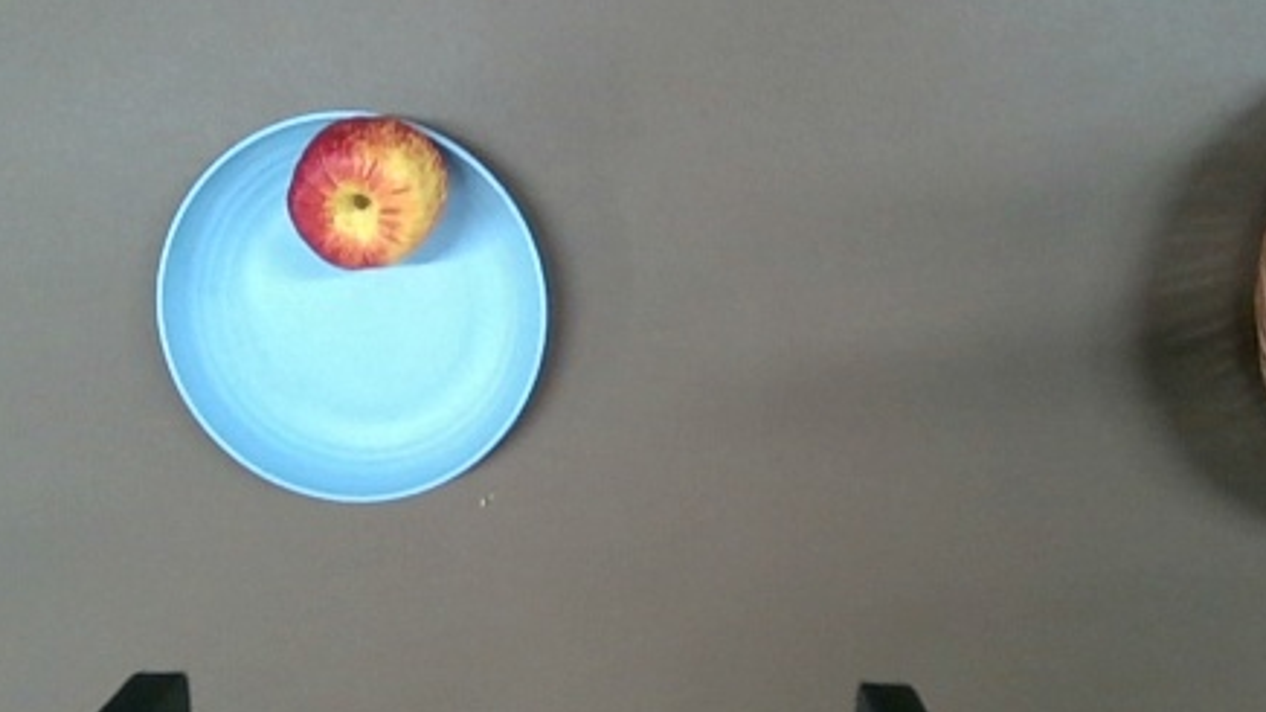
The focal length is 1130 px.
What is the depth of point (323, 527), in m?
0.610
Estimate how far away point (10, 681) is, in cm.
63.2
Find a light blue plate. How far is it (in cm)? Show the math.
Position in the image: (349, 385)
Opposite edges: (159, 268), (540, 350)
Span in the image = √((540 - 159)² + (350 - 268)²) = 390 px
Real span ≈ 19.5 cm
Depth = focal length · real span / span in the image = 1130 · 19.5 / 390 = 56.5 cm
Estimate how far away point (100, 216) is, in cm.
58.7
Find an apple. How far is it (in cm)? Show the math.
Position in the image: (370, 181)
Opposite edges: (311, 247), (424, 134)
Span in the image = √((424 - 311)² + (247 - 134)²) = 160 px
Real span ≈ 7.4 cm
Depth = focal length · real span / span in the image = 1130 · 7.4 / 160 = 52.3 cm
